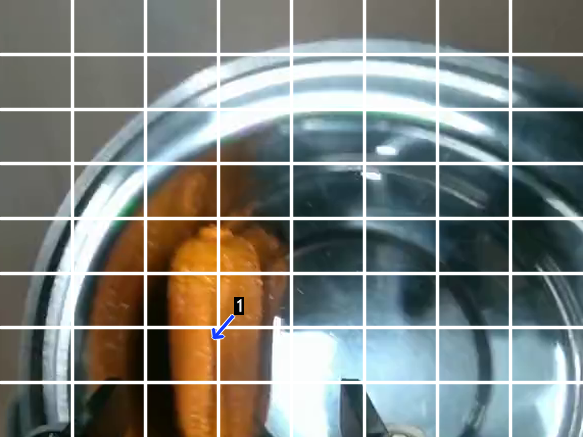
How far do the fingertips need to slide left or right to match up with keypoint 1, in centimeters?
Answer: 1.2 cm to the left.
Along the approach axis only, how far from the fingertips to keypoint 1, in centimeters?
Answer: About 3.6 cm.
